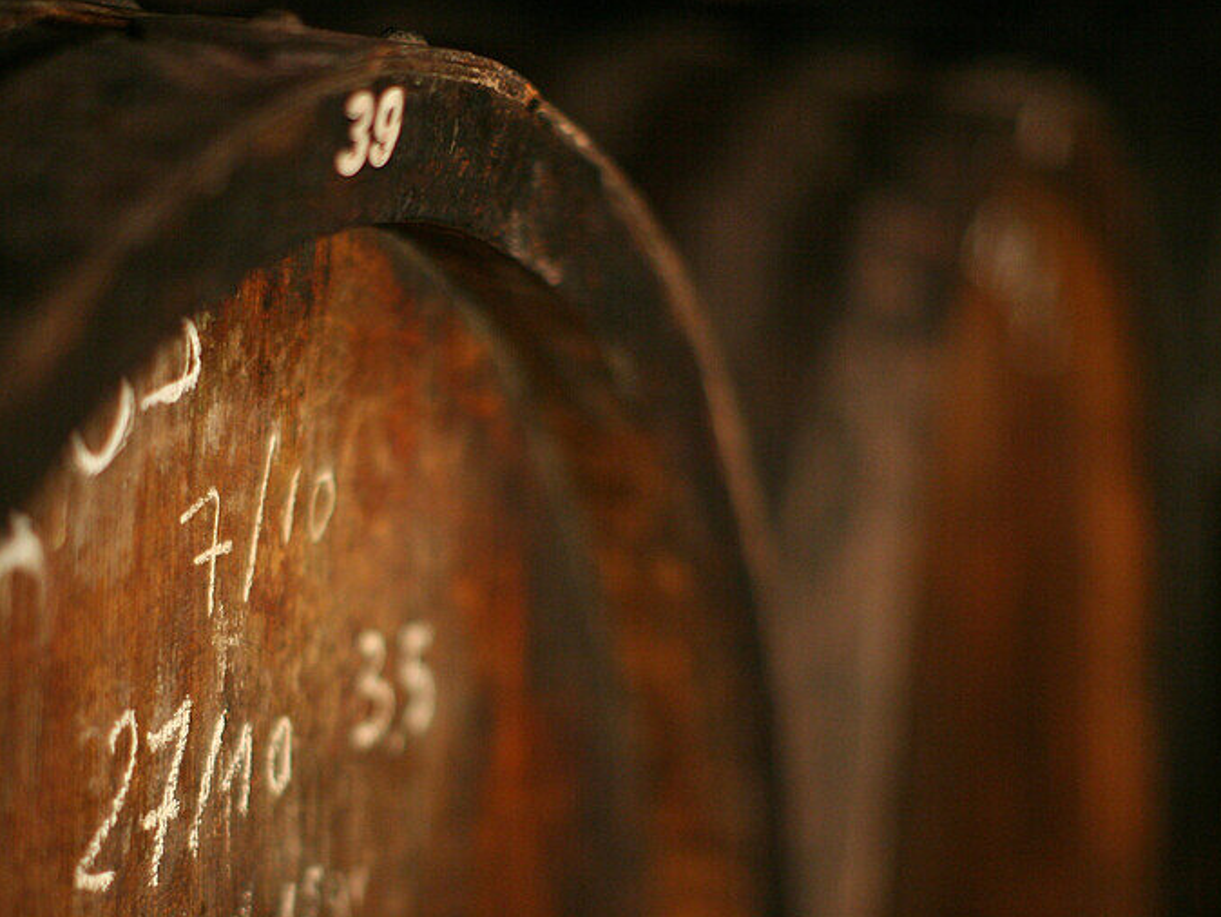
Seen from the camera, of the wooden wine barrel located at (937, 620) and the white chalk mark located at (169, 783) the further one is the wooden wine barrel.
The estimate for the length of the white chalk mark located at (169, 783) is 54 mm.
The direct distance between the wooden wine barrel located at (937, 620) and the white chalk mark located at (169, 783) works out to 618 mm.
